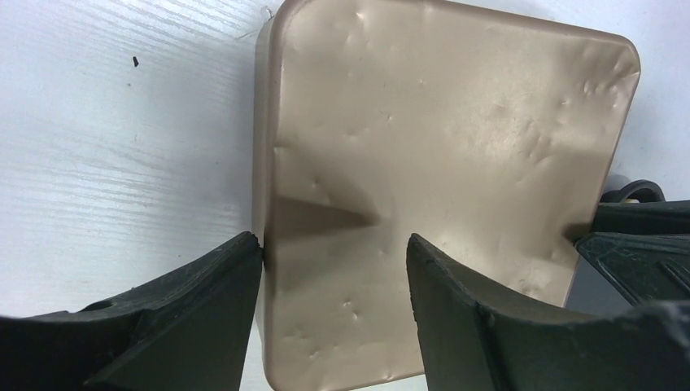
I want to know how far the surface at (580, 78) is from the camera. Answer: The depth is 167 millimeters.
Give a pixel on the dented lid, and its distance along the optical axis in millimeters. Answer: (439, 163), 157 millimeters
